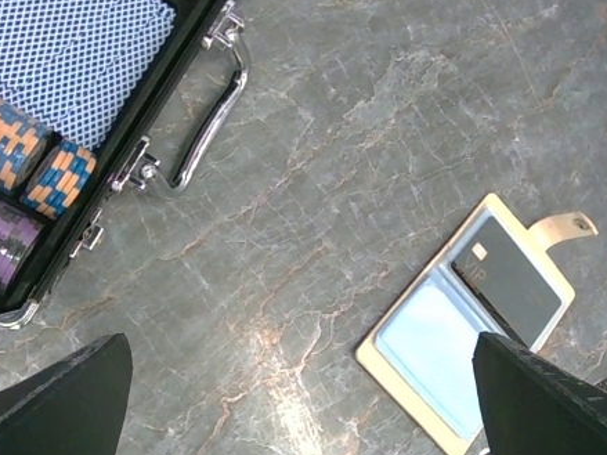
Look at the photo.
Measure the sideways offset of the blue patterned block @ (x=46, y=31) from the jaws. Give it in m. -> About 0.131 m left, I think.
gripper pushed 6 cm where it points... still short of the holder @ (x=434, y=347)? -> Yes.
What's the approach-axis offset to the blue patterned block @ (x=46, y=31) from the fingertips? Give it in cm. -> The blue patterned block @ (x=46, y=31): 20.9 cm.
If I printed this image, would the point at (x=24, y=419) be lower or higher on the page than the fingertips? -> In the image, the point at (x=24, y=419) appears lower than the fingertips.
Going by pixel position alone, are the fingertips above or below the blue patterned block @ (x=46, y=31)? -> The fingertips appear below the blue patterned block @ (x=46, y=31) in the frame.
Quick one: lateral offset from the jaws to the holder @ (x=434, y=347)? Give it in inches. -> 3.3 in right, roughly.
